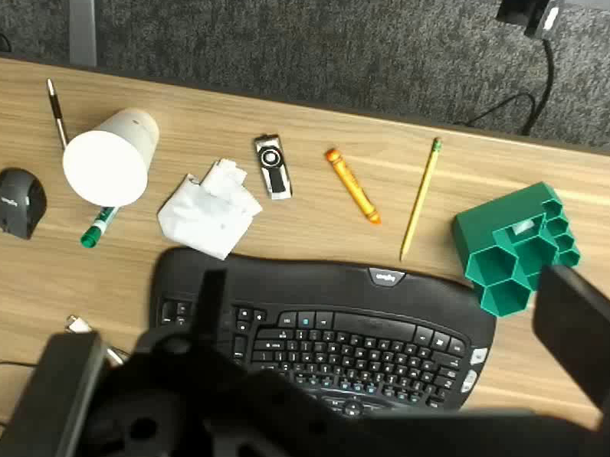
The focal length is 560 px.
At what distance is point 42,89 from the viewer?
64.8 cm

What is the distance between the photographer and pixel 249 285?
75.8 centimetres

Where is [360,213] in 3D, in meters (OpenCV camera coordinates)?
(0.070, -0.019, 0.716)

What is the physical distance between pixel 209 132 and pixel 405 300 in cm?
33.7

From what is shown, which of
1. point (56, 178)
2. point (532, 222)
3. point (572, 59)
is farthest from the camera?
point (572, 59)

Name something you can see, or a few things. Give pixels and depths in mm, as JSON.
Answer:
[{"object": "white cloth", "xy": [209, 210], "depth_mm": 712}, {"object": "mouse", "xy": [17, 203], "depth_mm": 693}, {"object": "orange crayon", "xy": [353, 187], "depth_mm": 680}, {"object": "usb flash drive", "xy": [274, 167], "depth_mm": 677}]

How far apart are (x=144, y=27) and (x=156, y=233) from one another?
0.744m

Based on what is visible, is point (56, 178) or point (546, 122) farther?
point (546, 122)

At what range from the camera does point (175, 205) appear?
0.712m

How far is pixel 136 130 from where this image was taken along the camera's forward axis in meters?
0.609

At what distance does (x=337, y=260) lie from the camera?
756 mm

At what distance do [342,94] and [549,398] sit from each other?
0.799 meters

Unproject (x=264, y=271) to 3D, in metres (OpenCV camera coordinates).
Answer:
(-0.055, 0.058, 0.754)

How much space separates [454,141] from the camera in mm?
656

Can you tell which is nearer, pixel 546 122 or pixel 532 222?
pixel 532 222

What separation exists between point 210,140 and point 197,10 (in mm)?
719

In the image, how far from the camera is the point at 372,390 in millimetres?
820

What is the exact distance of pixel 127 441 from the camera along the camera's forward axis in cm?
9.7
